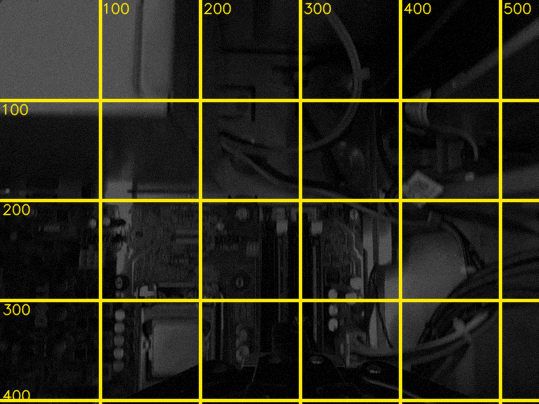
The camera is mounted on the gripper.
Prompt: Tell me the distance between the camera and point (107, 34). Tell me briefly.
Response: Maybe 7.5 cm.

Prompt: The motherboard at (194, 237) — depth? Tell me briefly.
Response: Roughly 21.3 cm from the viewpoint.

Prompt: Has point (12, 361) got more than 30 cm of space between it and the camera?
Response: No.

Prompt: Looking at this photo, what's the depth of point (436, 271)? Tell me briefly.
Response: Roughly 23.8 cm from the viewpoint.

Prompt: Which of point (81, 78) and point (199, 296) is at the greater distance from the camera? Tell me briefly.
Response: Point (199, 296).

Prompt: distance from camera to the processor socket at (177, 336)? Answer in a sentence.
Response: It's roughly 20.2 cm from the lens.

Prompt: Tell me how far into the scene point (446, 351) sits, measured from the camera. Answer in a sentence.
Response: The depth is 16.2 cm.

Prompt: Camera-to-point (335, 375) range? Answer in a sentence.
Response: Point (335, 375) sits about 9.6 cm away.

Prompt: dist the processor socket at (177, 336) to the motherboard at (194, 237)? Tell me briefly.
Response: Roughly 6.1 cm in a straight line.

